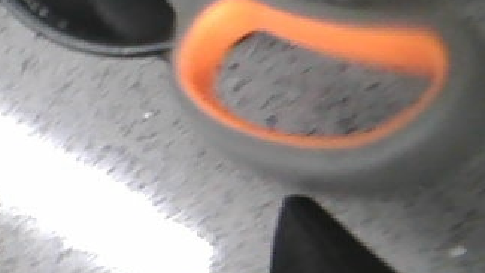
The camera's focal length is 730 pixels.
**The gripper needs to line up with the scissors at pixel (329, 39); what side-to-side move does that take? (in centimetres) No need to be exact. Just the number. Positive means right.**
4

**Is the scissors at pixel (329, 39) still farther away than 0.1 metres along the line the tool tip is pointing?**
No

